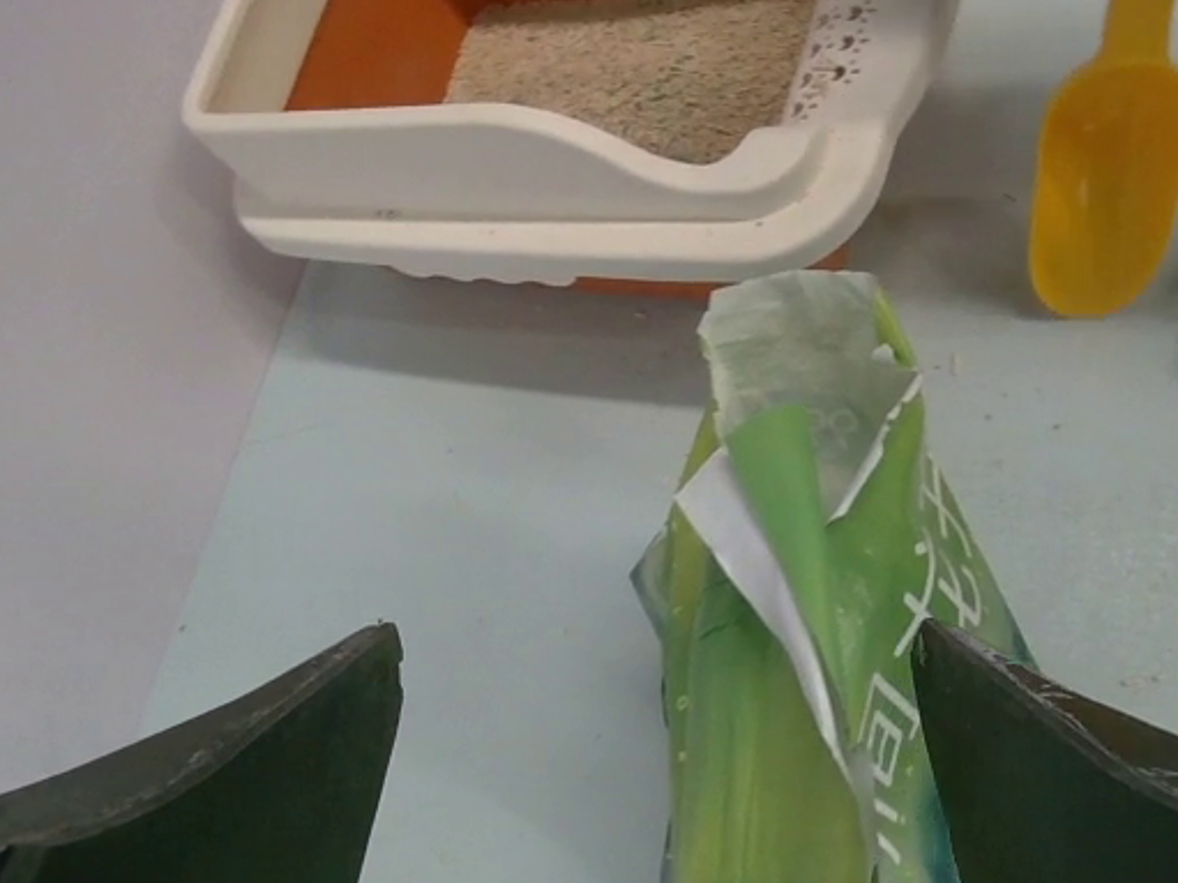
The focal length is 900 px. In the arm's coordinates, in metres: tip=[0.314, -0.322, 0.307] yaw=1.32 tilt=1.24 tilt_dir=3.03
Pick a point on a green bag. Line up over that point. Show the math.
Green bag: pixel (812, 540)
Where the gripper would land: (724, 666)
Error right in the image: about 0.023 m
Error up in the image: about 0.019 m
Image right, in the arm's axes = (cos(yaw), sin(yaw)) = (cos(1.32), sin(1.32)) = (0.248, 0.969)
Image up, in the arm's axes = (-sin(yaw), cos(yaw)) = (-0.969, 0.248)
Move = error right * image right + error up * image up = 0.023 * (0.248, 0.969) + 0.019 * (-0.969, 0.248) = (-0.013, 0.027) m
Target = tip + move = (0.314, -0.322) + (-0.013, 0.027) = (0.301, -0.295) m
Length of the move = sqrt((-0.013)^2 + 0.027^2) = 0.030 m
Lined up before the move (within 0.02 m)? 0.030 >= 0.02, so no
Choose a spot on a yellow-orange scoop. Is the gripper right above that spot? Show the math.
Yellow-orange scoop: pixel (1126, 114)
Where the gripper would land: (724, 666)
Error right in the image: about 0.124 m
Error up in the image: about 0.249 m
Image right, in the arm's axes = (cos(yaw), sin(yaw)) = (cos(1.32), sin(1.32)) = (0.248, 0.969)
Image up, in the arm's axes = (-sin(yaw), cos(yaw)) = (-0.969, 0.248)
Move = error right * image right + error up * image up = 0.124 * (0.248, 0.969) + 0.249 * (-0.969, 0.248) = (-0.211, 0.182) m
Target = tip + move = (0.314, -0.322) + (-0.211, 0.182) = (0.103, -0.140) m
Length of the move = sqrt((-0.211)^2 + 0.182^2) = 0.279 m
Lined up (within 0.02 m)? 0.279 >= 0.02, so no
